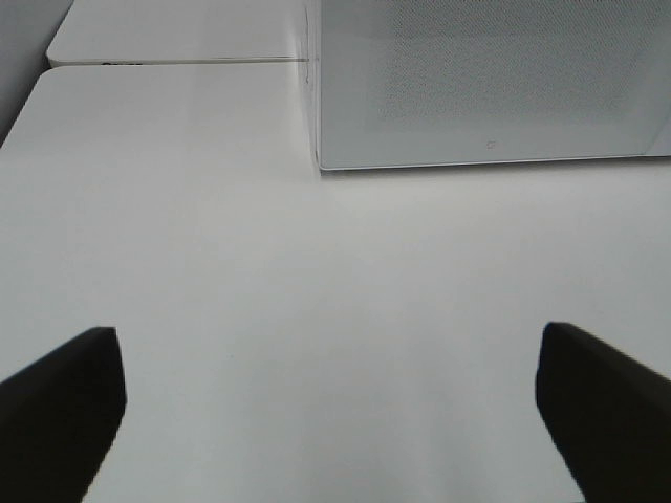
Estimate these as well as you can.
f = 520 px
the microwave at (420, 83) distance along gripper axis (metres)	0.342
L/R of the microwave w.r.t. gripper	right
hand-cam up/down offset from the tool axis to the microwave (metres)	0.033 up
